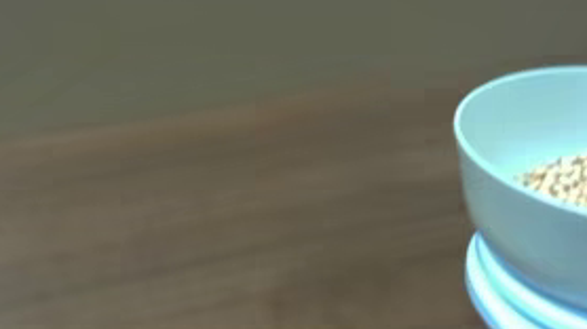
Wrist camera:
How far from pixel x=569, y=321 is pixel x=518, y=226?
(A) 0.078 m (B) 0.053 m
(B)
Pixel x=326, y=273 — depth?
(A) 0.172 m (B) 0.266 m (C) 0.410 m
(C)
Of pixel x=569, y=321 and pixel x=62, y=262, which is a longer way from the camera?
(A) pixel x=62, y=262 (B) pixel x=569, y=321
(A)
